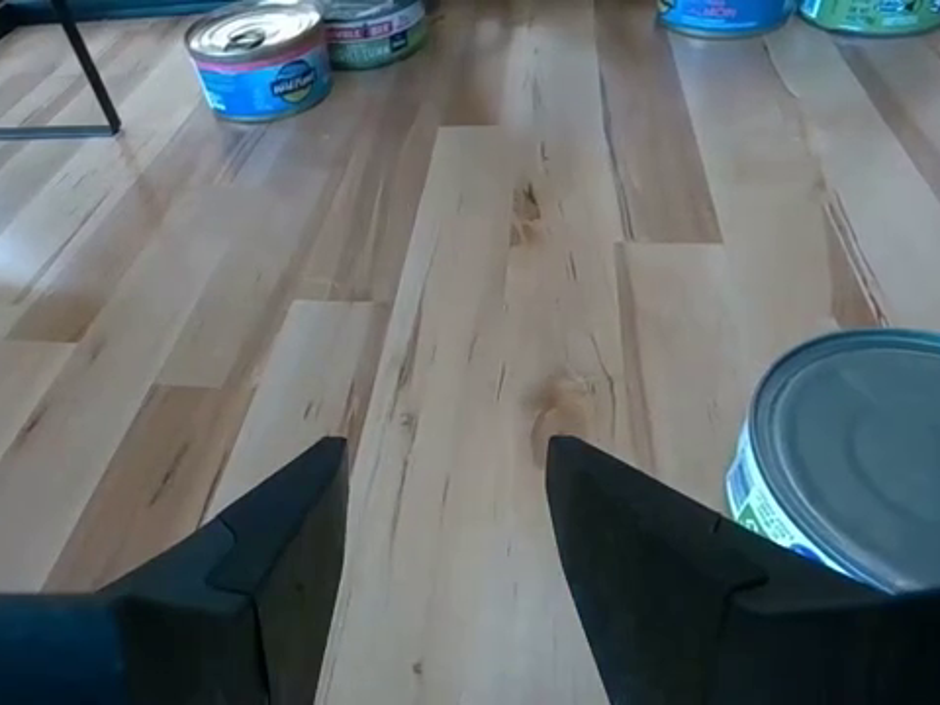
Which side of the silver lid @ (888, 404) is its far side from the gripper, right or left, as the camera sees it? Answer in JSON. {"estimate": "right"}
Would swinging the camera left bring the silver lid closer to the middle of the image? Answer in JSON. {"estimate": "no"}
